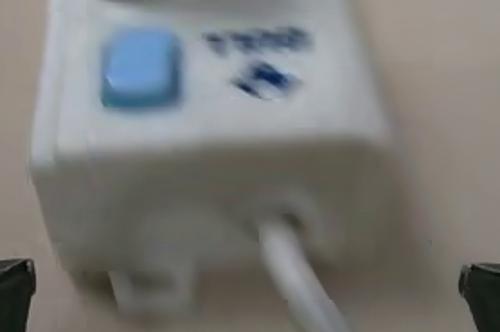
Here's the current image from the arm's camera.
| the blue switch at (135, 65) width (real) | 1.3 centimeters |
